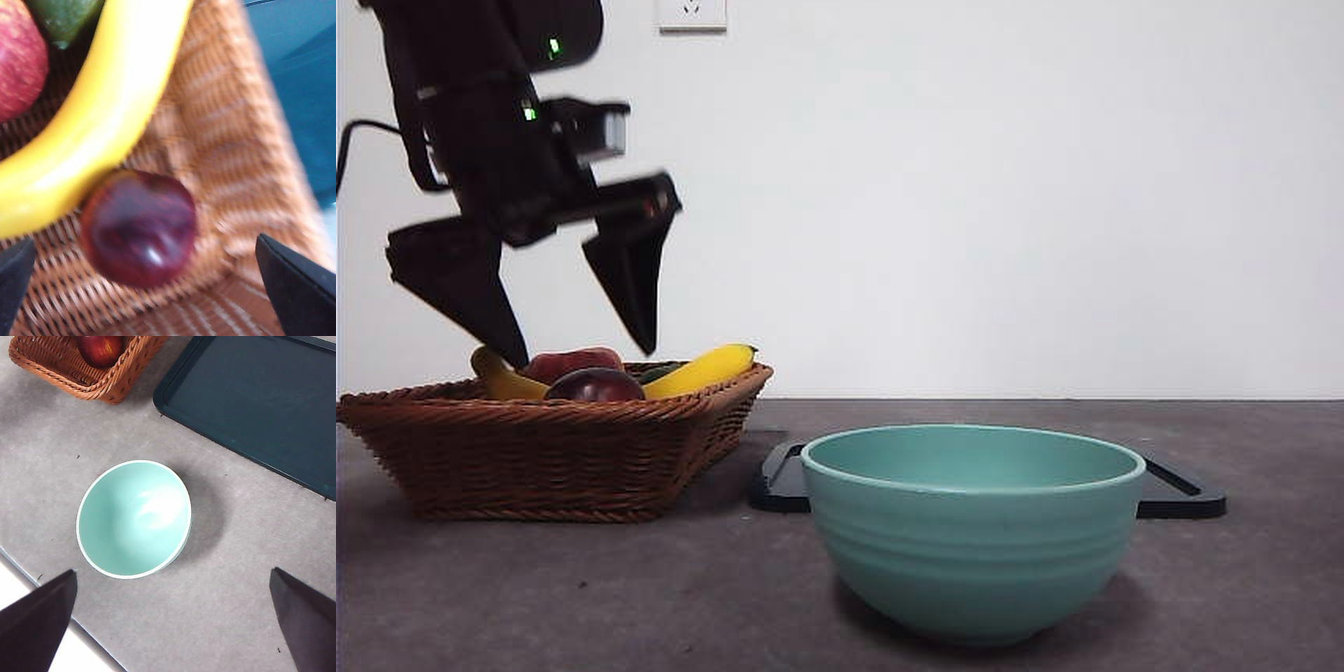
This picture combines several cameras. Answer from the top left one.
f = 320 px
Any idea how wide the plum located at (138, 228) is? (Unit: inches)
2.2in.

the green fruit located at (61, 17) or the plum located at (138, 228) nearer to camera
The plum.

How far from the camera would you say the yellow banana located at (77, 132) is? (Unit: inches)
6.1in.

